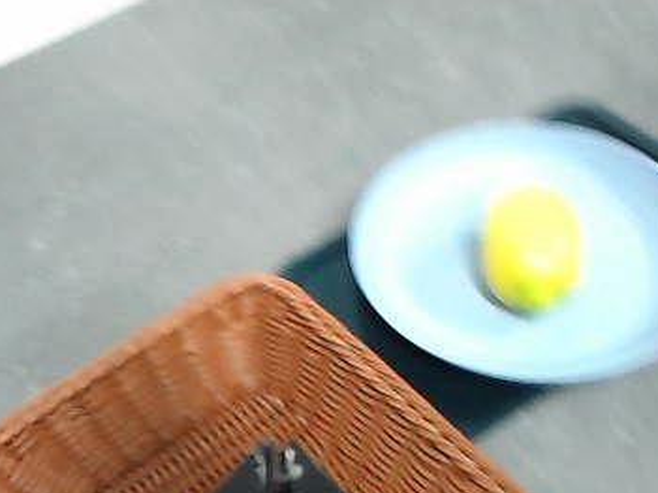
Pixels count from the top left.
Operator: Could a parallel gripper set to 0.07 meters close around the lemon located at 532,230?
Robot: Yep.
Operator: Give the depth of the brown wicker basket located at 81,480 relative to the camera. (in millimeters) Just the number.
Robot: 447
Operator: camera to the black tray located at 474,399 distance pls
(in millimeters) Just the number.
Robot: 465
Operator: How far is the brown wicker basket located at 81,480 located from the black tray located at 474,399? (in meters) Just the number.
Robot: 0.214
